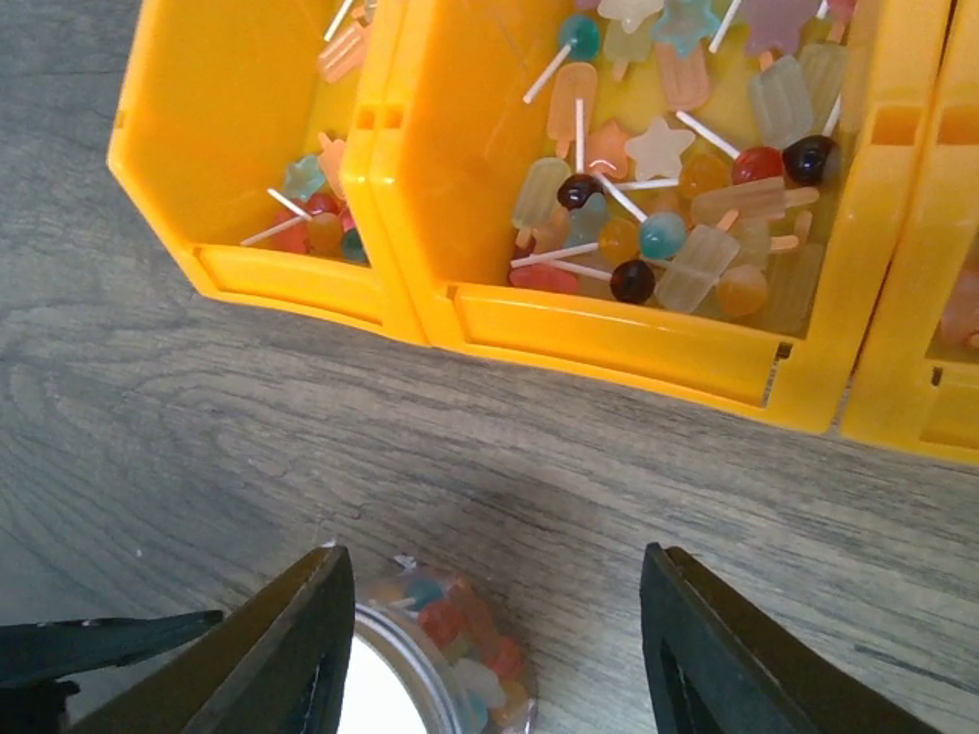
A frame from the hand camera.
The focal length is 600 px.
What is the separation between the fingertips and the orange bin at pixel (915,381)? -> Around 9.9 cm.
